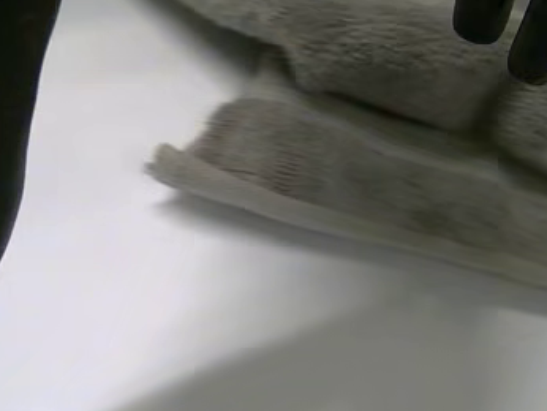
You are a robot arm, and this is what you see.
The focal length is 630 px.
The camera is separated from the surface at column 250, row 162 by 22.1 centimetres.
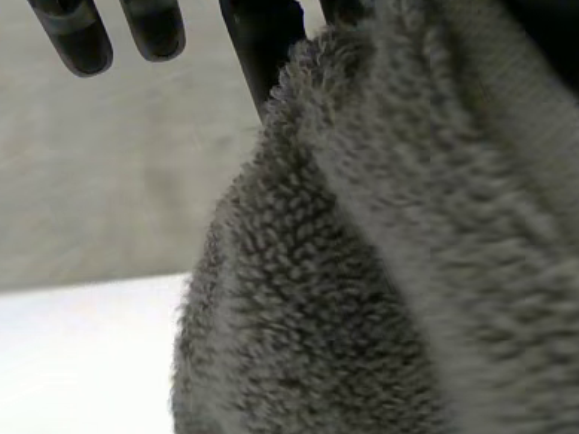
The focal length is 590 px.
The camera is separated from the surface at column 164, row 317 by 56.5 centimetres.
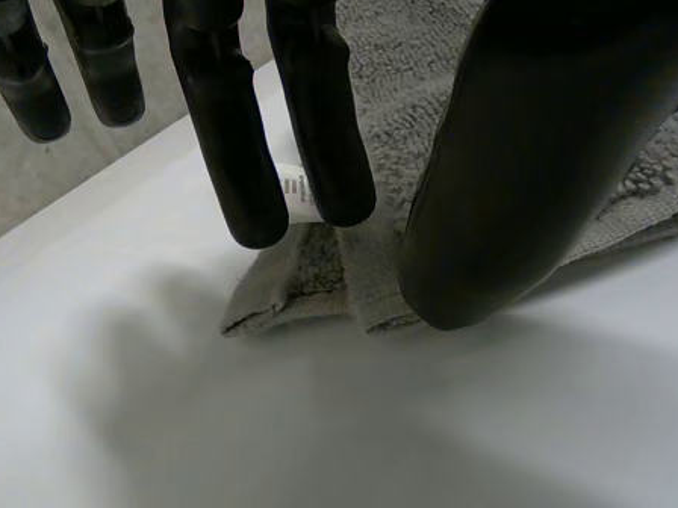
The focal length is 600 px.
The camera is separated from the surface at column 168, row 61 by 54.9 centimetres.
